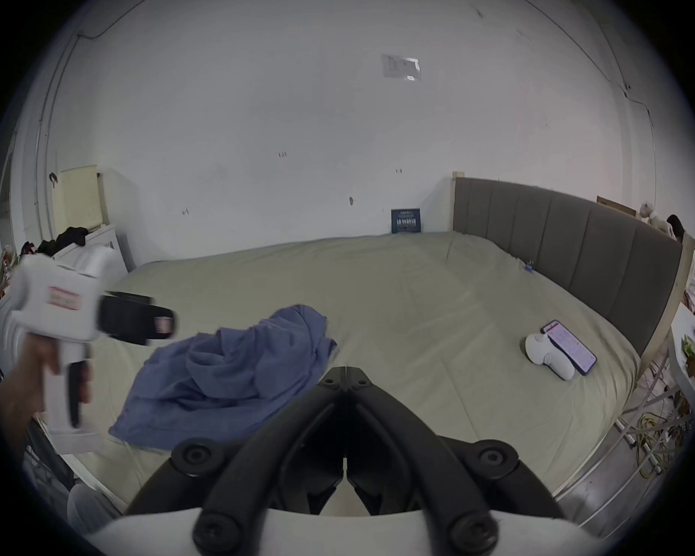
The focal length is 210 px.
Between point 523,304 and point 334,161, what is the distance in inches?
40.19

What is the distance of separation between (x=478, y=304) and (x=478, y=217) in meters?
0.588

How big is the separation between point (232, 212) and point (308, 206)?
42.6 centimetres

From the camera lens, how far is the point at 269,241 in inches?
44.39

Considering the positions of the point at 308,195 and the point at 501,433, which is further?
the point at 308,195

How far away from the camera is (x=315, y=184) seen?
103.4cm

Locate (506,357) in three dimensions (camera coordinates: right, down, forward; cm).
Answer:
(30.8, 15.6, 32.3)

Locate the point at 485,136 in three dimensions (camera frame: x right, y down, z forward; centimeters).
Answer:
(87.4, -89.1, 97.2)

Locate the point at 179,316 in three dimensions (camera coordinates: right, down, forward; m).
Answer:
(-0.492, 0.113, 0.496)

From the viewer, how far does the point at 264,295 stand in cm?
58.8

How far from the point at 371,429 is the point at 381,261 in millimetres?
708

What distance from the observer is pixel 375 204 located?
1.115m

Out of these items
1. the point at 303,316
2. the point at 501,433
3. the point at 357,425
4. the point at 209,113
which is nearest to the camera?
the point at 357,425

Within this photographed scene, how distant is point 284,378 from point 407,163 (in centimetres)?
115.2

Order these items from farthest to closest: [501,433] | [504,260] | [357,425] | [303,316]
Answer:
[504,260] > [303,316] > [501,433] > [357,425]

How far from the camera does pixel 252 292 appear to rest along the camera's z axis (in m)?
0.606

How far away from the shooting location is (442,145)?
0.995 meters

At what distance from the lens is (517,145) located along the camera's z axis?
39.12 inches

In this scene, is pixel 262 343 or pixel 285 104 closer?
pixel 262 343

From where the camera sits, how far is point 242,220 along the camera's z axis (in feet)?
3.474

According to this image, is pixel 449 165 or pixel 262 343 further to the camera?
pixel 449 165

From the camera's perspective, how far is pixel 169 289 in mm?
660

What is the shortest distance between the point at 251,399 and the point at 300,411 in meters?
0.289
